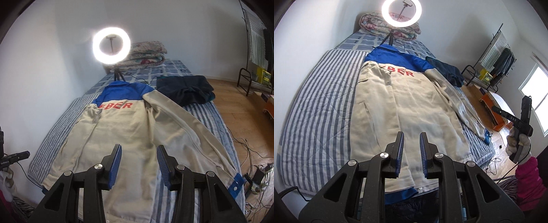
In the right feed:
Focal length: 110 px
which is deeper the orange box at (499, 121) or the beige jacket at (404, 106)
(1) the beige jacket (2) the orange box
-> (2)
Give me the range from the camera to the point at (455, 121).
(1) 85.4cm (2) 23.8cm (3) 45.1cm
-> (3)
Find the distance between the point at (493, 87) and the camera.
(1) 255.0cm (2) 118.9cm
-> (1)
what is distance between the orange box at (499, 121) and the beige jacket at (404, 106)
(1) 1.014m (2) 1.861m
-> (2)
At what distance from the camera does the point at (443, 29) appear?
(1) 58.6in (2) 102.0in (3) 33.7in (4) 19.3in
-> (1)
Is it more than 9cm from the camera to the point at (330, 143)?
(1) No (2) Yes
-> (2)
